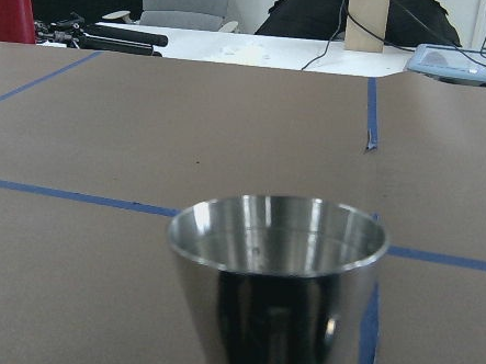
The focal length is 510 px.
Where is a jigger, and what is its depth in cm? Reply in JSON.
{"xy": [262, 311], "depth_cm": 18.0}
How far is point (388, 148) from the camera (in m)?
0.476
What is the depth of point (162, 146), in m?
0.464
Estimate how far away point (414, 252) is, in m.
0.327
